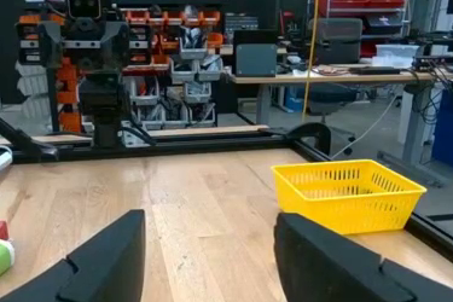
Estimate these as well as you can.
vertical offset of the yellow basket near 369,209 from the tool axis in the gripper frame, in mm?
Down by 157 mm
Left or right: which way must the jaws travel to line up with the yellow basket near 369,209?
Right
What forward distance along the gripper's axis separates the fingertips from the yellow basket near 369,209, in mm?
302 mm
